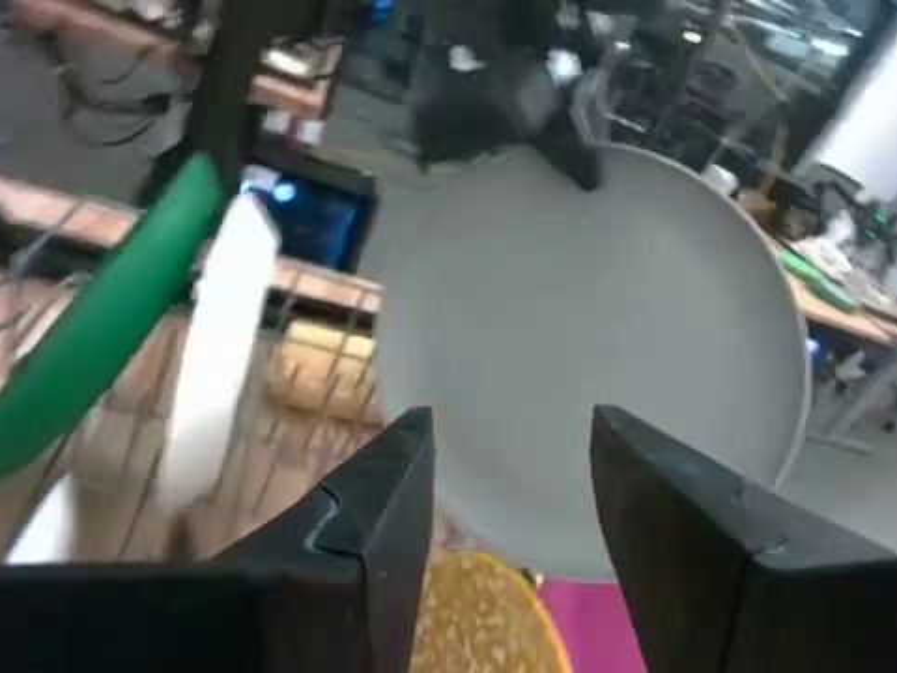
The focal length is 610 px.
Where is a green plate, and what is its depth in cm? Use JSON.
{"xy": [71, 367], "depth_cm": 30.4}
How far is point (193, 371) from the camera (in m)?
0.319
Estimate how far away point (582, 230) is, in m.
0.380
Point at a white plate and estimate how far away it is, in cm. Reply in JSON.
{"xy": [578, 300], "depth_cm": 38.7}
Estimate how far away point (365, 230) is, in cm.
221.2
